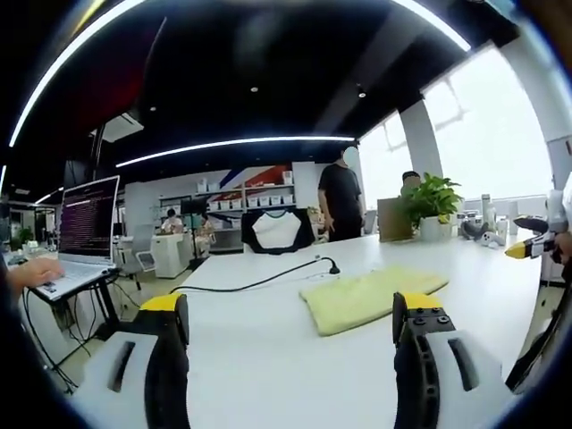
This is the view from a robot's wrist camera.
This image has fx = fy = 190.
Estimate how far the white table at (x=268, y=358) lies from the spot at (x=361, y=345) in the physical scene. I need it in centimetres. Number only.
14.2
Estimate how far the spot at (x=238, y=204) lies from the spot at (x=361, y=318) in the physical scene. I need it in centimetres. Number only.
506.6
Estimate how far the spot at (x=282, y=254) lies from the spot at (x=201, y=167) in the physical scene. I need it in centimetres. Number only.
500.2
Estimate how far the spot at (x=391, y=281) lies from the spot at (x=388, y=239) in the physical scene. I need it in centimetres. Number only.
65.1
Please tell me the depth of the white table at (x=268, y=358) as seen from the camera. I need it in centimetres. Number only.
21.6
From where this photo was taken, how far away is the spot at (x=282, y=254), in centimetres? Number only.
100.0
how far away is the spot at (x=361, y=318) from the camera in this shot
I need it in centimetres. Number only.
28.6
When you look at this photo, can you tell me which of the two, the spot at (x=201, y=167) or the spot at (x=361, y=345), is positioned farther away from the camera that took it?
spot at (x=201, y=167)
